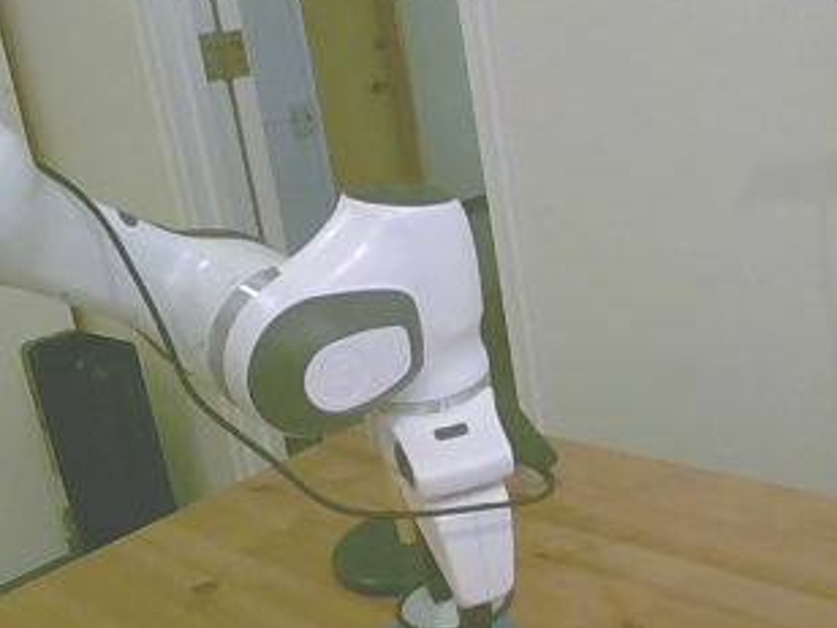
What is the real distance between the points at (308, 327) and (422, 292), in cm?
8.1
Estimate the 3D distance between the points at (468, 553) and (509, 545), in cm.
2.6
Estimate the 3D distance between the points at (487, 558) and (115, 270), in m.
0.282
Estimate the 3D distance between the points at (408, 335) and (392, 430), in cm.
8.1
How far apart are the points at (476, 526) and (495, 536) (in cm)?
1.5
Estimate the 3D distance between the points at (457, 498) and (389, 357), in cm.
10.4
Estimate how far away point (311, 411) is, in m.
0.601
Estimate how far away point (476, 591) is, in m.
0.667
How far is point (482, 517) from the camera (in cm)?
65.9
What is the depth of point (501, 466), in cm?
66.1
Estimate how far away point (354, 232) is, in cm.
63.2
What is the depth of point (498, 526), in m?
0.663
